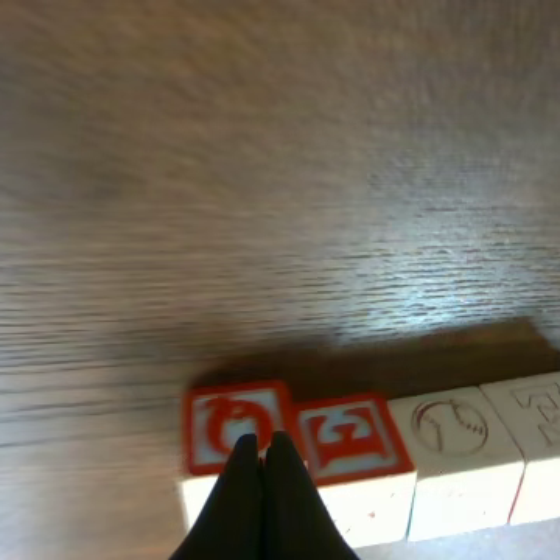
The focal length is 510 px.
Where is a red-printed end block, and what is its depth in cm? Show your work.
Pixel: (231, 411)
Edge pixels: (184, 434), (294, 420)
Size in pixels = √((294 − 184)² + (434 − 420)²) = 111 px
True size ≈ 2.7 cm
Depth = focal length × true size ÷ size in pixels = 510 × 2.7 ÷ 111 = 12.4 cm
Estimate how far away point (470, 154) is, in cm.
11.1
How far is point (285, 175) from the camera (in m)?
0.109
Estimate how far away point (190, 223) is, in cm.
11.2
